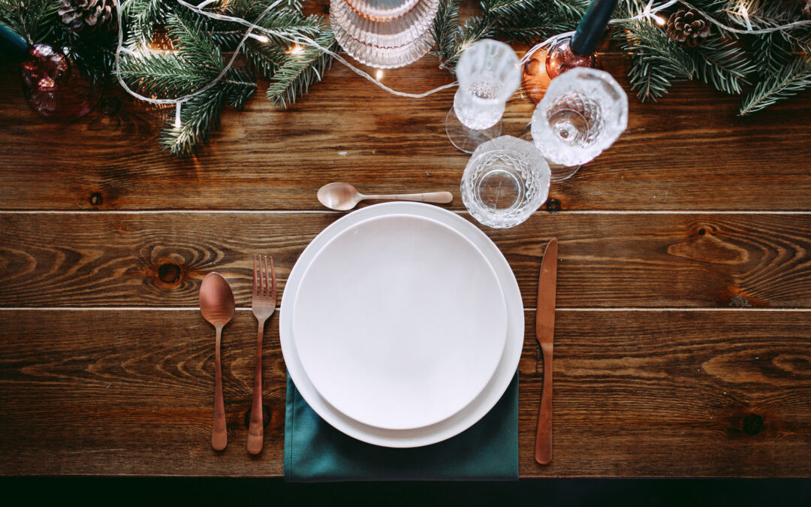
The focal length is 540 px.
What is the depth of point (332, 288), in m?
0.55
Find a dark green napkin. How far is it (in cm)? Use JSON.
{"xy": [399, 464], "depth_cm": 56.9}
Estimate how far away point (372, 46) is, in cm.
54.3
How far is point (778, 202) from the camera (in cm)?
59.5
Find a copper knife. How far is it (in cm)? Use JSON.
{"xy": [547, 350], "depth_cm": 57.8}
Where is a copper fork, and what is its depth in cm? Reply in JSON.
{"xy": [261, 314], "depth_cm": 58.2}
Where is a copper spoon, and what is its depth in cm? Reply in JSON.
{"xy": [216, 318], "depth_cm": 58.5}
